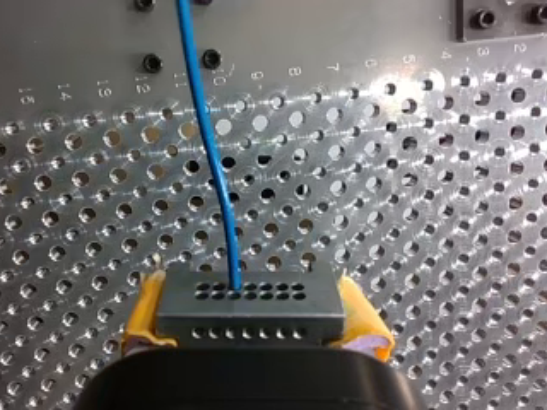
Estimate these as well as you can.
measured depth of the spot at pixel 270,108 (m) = 0.28
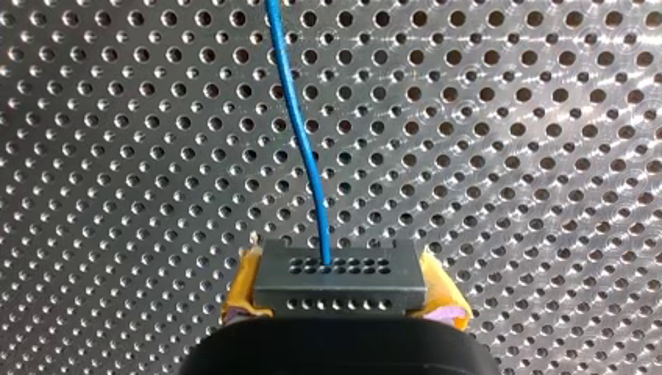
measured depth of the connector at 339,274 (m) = 0.11
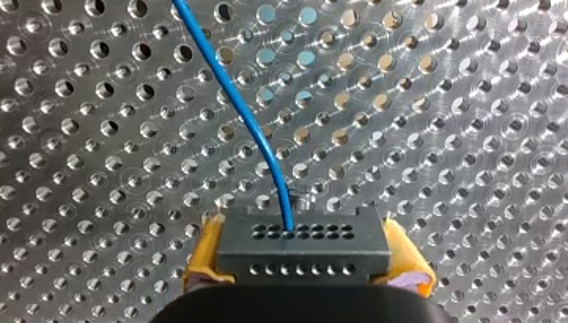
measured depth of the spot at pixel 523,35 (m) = 0.23
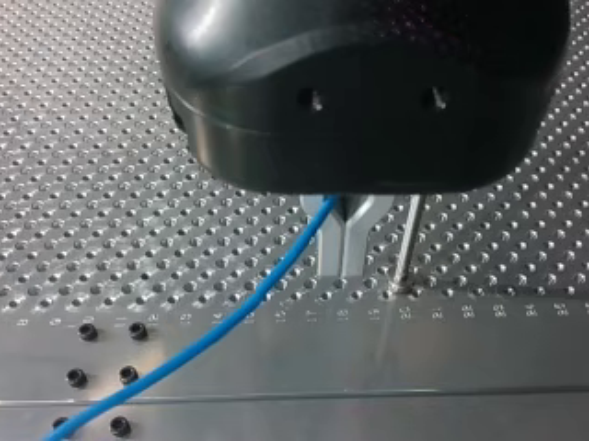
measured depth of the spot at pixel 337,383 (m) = 0.32
